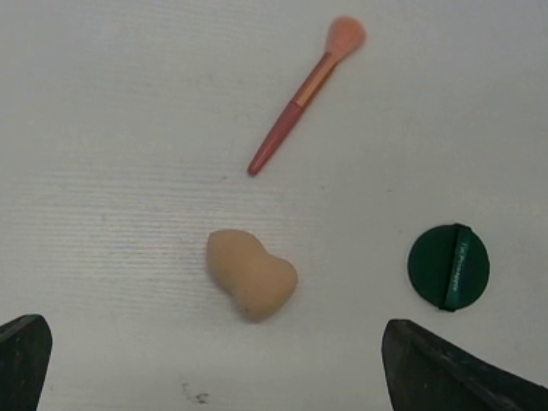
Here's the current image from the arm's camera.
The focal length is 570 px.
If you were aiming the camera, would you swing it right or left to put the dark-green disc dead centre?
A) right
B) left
A) right

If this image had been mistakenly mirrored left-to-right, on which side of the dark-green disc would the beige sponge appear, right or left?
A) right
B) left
A) right

